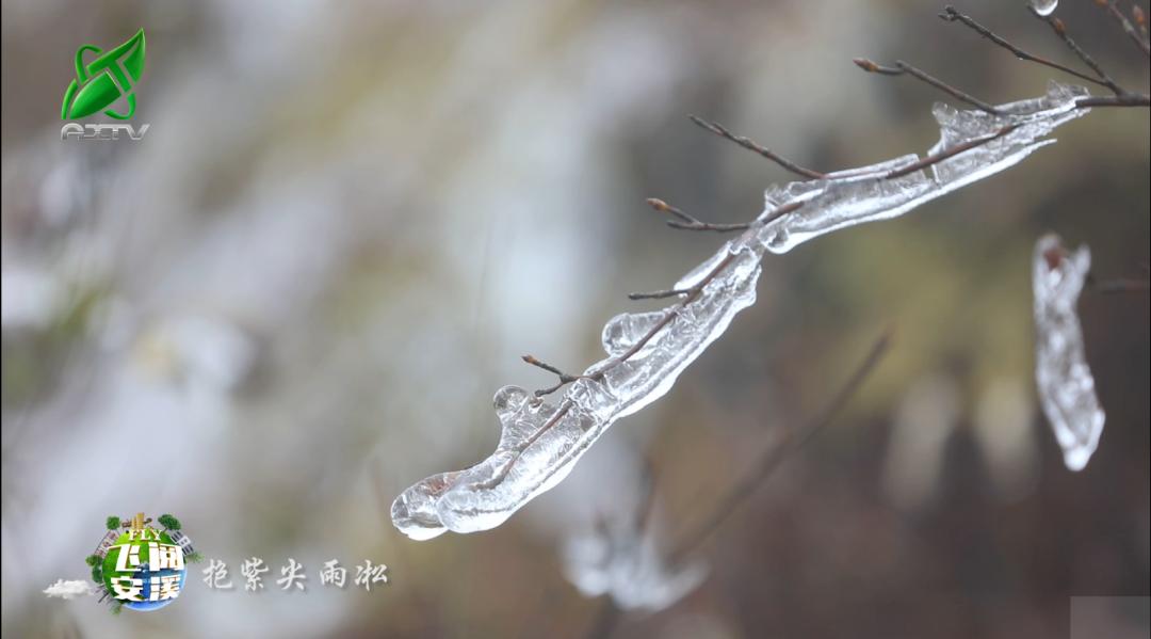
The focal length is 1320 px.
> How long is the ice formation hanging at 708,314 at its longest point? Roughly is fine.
~170 millimetres
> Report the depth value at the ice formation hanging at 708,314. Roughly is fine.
~284 millimetres
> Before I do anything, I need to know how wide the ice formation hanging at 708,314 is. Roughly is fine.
~13 millimetres
